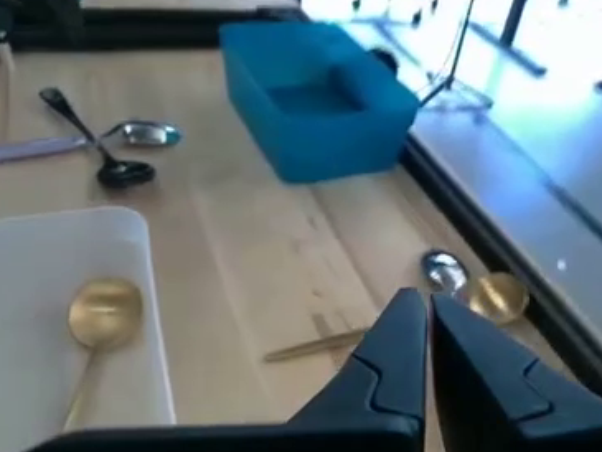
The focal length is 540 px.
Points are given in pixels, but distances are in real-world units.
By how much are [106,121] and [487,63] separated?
2.87 metres

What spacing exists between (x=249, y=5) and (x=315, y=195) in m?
0.38

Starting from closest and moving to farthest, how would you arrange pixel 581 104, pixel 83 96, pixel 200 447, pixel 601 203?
1. pixel 200 447
2. pixel 83 96
3. pixel 601 203
4. pixel 581 104

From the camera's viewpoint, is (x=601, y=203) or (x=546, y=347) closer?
(x=546, y=347)

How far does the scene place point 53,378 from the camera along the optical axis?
303 millimetres

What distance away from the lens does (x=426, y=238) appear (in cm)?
40.9

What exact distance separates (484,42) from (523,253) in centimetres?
322.0

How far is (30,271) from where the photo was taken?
31.6 centimetres

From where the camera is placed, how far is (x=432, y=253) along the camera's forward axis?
1.296 feet

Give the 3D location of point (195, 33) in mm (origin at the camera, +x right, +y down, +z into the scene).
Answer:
(-117, -220, 633)

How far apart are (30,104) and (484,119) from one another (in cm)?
225.5

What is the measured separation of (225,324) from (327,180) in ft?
0.56

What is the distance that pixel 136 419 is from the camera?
0.29 m

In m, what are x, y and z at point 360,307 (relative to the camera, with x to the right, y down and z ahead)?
(0.040, 0.054, 0.353)

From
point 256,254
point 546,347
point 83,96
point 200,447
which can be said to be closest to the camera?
point 200,447

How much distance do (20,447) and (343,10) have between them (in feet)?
11.09

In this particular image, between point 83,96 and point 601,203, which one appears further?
point 601,203

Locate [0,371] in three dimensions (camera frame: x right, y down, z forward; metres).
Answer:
(-0.153, 0.075, 0.304)

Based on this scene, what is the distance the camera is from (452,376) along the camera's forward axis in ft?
0.26

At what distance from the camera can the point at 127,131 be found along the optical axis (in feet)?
1.57

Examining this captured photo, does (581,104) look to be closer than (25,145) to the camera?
No

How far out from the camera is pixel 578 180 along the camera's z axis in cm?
209.6

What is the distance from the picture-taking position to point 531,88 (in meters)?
2.74
